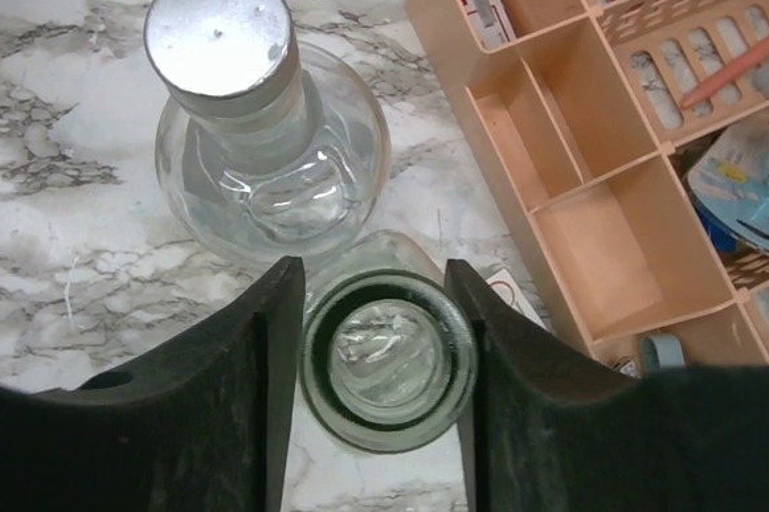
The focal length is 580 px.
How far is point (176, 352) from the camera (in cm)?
8.7
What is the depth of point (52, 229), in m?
0.34
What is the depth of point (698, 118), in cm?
38.4
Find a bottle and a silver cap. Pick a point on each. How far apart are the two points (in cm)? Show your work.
Bottle: at (273, 128), depth ~ 15.6 cm
Silver cap: at (219, 29), depth ~ 12.6 cm
Gap in the image plane ~ 1.9 cm
Depth gap = 15.6 - 12.6 = 3.0 cm
Distance = sqrt(gap in the image plane**2 + depth gap**2) = sqrt(1.9**2 + 3.0**2) = 3.6 cm
